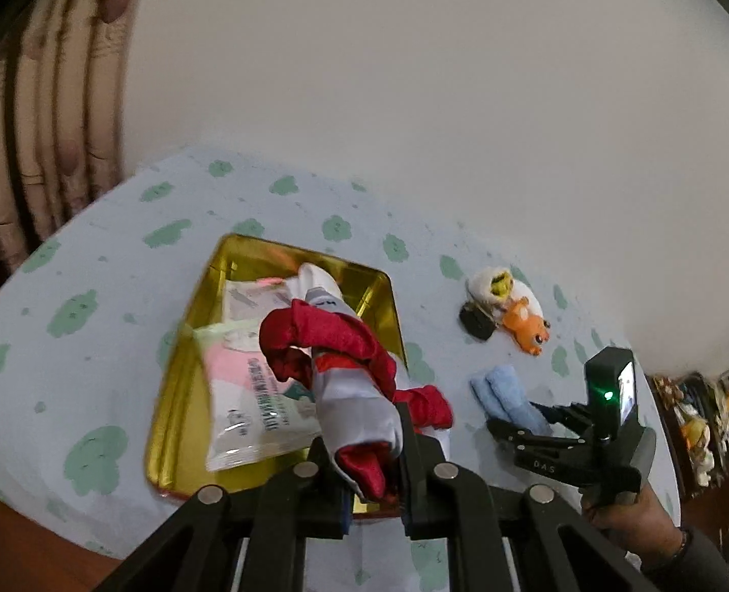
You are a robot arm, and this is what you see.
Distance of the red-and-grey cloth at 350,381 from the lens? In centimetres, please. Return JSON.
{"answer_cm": 9.4}
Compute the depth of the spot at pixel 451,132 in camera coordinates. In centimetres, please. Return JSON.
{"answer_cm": 48.5}
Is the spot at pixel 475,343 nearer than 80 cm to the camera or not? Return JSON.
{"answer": true}
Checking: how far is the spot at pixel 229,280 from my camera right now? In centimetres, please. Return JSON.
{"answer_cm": 31.4}
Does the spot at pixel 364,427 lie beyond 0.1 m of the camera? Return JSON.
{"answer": false}
